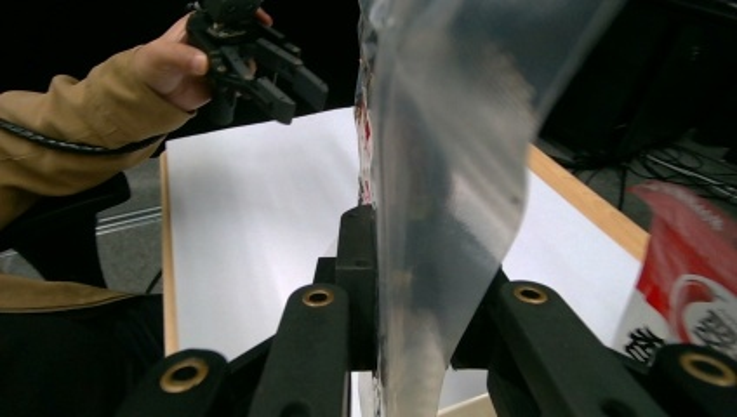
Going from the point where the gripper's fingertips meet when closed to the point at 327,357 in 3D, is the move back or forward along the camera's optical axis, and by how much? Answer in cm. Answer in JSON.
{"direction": "back", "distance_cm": 5.6}

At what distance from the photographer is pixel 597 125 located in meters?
1.549

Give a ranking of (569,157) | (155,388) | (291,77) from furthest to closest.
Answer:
(569,157) → (291,77) → (155,388)

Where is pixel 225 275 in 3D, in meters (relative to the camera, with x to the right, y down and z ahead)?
(-0.160, 0.075, 0.424)

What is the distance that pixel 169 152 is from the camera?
0.593 m

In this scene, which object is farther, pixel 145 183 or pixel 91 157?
pixel 145 183

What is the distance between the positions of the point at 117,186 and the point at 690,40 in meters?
1.745

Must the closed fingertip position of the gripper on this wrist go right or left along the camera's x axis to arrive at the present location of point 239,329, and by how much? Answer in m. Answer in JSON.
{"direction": "left", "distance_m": 0.137}

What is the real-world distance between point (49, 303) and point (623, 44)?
171.5cm

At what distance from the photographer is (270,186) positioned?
53.5 centimetres

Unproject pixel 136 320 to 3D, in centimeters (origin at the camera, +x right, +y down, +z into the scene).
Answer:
(-28.5, 13.8, 46.3)

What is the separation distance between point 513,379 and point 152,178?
5.865ft

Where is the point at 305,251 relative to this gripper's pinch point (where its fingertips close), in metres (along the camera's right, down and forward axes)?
(-0.084, 0.044, 0.338)

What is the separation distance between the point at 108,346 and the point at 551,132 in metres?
1.791

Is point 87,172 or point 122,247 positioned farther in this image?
point 122,247

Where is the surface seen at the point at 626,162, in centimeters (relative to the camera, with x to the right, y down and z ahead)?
(118.0, -21.1, 171.3)

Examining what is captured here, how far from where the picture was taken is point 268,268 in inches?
16.96

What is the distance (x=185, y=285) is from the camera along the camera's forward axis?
41.3 centimetres

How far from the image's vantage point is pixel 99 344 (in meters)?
0.405

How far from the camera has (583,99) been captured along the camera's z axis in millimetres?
1538

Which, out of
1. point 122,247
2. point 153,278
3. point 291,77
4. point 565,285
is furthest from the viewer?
point 122,247

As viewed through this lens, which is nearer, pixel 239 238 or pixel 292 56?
pixel 292 56

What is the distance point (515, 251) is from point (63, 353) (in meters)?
0.486

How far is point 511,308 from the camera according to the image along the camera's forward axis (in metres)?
0.068

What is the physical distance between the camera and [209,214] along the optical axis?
19.43 inches

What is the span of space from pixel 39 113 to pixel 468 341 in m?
0.504

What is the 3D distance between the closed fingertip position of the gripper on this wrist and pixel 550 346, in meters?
0.060
